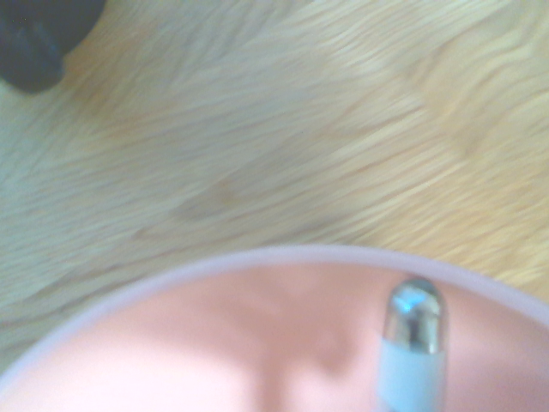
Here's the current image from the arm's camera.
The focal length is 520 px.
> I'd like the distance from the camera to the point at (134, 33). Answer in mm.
262 millimetres
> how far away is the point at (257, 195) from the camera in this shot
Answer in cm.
23.4 centimetres
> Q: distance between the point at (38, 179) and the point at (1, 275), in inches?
1.8 inches
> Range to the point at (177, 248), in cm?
23.2 centimetres
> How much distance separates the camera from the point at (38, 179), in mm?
246 millimetres
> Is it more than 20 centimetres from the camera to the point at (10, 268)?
Yes
